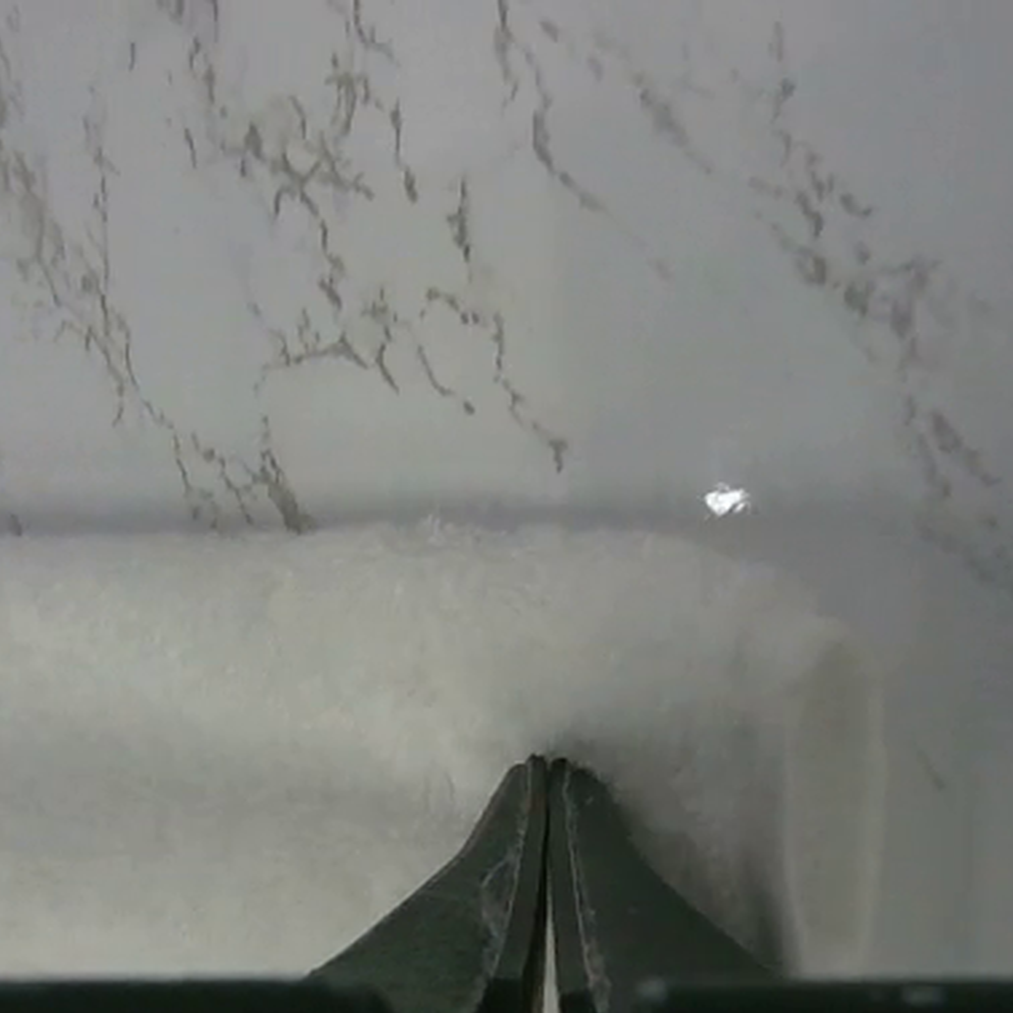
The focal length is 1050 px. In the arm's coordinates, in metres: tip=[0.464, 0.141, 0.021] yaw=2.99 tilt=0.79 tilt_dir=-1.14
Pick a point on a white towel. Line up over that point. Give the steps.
White towel: pixel (81, 757)
Spot straight below the gripper: (577, 773)
Error right in the picture ≈ -0.096 m
Error up in the picture ≈ -0.009 m
Picture right, in the arm's axes = (cos(yaw), sin(yaw)) = (cos(2.99), sin(2.99)) = (-0.989, 0.151)
Picture up, in the arm's axes = (-sin(yaw), cos(yaw)) = (-0.151, -0.989)
Move = error right × picture right + error up × picture up = -0.096 × (-0.989, 0.151) + (-0.009) × (-0.151, -0.989) = (0.096, -0.006) m
Target = tip + move = (0.464, 0.141) + (0.096, -0.006) = (0.560, 0.135) m
Distance to move = √(0.096² + (-0.006)²) = 0.096 m
Lined up before moving (within 0.02 m)? 0.096 ≥ 0.02, so no
